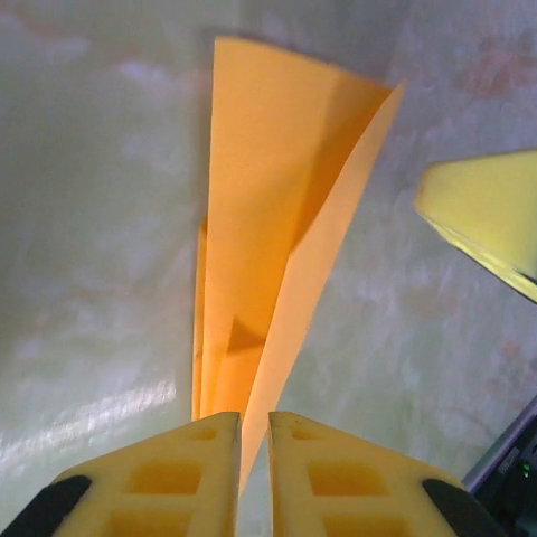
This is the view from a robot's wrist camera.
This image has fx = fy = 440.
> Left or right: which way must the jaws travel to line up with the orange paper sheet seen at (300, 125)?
I'd say right.
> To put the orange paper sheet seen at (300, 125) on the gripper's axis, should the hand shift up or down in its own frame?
It's up.
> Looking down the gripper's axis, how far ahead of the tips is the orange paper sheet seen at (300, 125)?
About 105 millimeters.
